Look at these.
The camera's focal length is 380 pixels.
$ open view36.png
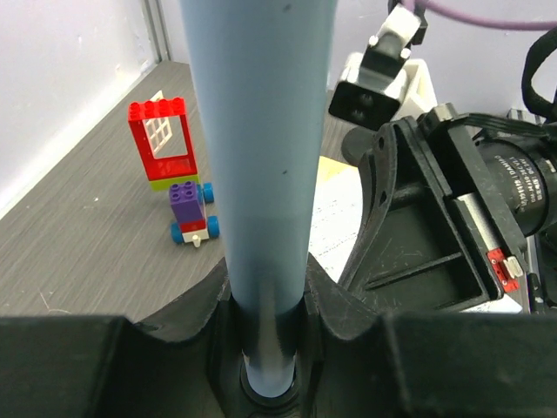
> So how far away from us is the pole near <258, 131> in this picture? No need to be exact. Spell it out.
Six centimetres
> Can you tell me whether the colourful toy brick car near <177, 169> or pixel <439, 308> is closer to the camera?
Pixel <439, 308>
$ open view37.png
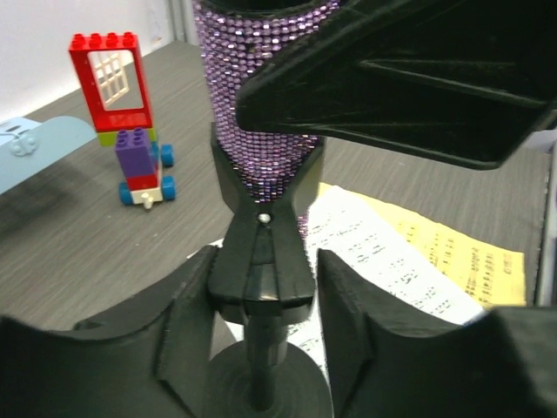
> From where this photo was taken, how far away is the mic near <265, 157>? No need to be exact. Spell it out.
Thirteen centimetres
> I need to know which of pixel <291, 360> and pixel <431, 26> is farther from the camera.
Pixel <291, 360>
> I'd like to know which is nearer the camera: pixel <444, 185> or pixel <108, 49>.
Pixel <108, 49>
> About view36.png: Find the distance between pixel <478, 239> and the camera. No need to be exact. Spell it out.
Seventeen centimetres
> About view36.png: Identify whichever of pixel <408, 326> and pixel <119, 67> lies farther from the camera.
Pixel <119, 67>
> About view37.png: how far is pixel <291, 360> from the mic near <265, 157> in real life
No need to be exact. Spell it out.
Twenty-two centimetres
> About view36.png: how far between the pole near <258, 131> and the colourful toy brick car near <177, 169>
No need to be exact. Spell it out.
Forty-five centimetres
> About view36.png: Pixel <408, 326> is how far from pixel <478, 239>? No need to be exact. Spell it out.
Sixteen centimetres
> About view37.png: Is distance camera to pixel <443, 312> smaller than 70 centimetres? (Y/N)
Y
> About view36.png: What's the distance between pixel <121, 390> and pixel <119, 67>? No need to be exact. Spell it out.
Seventy-nine centimetres
